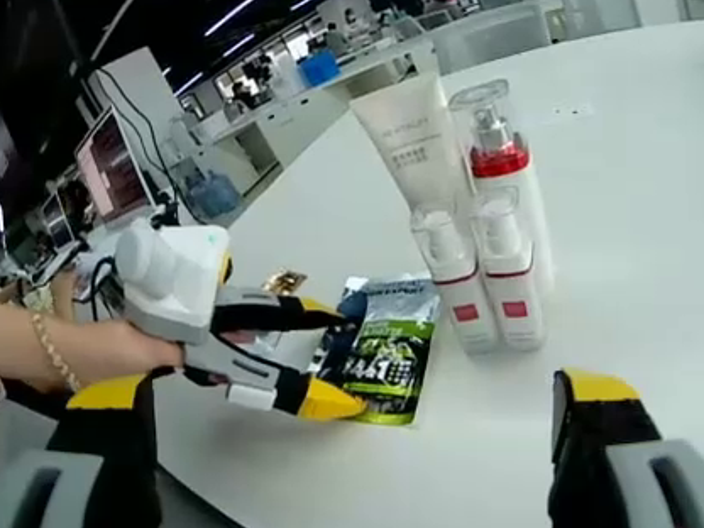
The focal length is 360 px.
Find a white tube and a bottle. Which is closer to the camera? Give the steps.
White tube: at (407, 121), depth ≈ 21.2 cm
Bottle: at (503, 242), depth ≈ 17.6 cm
Depths: 17.6 < 21.2
Answer: bottle
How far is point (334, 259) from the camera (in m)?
0.451
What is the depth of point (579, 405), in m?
0.073
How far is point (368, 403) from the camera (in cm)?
24.6
